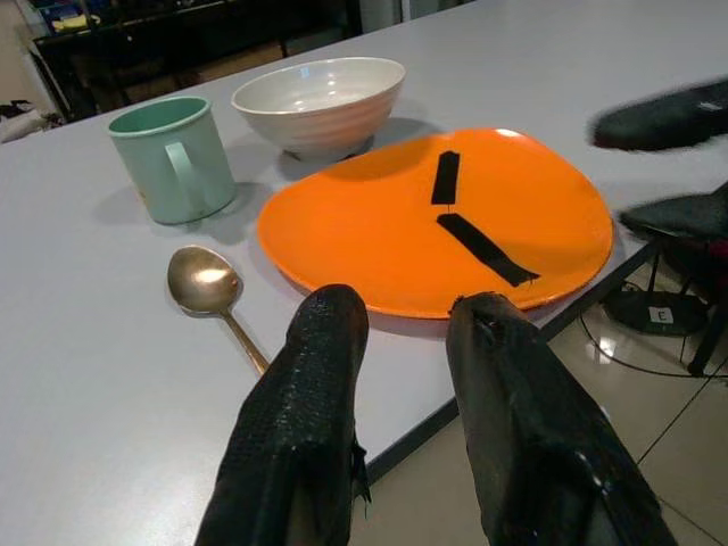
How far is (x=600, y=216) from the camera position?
11.27 inches

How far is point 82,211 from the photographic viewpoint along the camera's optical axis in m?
0.414

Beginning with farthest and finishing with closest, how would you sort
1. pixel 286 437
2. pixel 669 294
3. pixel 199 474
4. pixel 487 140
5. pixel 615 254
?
pixel 669 294 > pixel 487 140 > pixel 615 254 > pixel 199 474 > pixel 286 437

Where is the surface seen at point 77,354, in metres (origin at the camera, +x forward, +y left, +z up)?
(0.270, 0.170, -0.045)

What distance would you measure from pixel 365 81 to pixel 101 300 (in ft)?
1.028

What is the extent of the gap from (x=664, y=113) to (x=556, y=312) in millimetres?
106

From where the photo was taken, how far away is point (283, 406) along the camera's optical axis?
0.062m

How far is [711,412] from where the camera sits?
0.918 metres

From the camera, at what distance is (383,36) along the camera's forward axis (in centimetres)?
82.9

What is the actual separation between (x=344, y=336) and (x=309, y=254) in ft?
0.755

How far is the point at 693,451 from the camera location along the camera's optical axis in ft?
2.846

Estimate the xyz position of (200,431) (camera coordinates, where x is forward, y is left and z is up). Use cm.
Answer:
(21.9, 7.9, -7.3)

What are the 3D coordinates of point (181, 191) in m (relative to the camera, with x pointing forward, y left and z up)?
(0.346, 0.140, 0.064)

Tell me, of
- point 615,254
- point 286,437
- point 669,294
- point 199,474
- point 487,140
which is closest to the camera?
point 286,437

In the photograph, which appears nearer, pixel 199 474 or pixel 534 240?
pixel 199 474

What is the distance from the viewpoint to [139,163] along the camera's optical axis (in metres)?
0.333

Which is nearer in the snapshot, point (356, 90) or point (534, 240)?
point (534, 240)

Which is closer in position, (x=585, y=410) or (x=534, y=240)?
(x=585, y=410)

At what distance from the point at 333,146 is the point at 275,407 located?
37.1 cm

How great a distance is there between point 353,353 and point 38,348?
11.17 inches

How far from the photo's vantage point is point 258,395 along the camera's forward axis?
0.066 m

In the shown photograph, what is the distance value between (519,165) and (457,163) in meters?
0.049

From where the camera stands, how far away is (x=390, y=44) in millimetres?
785
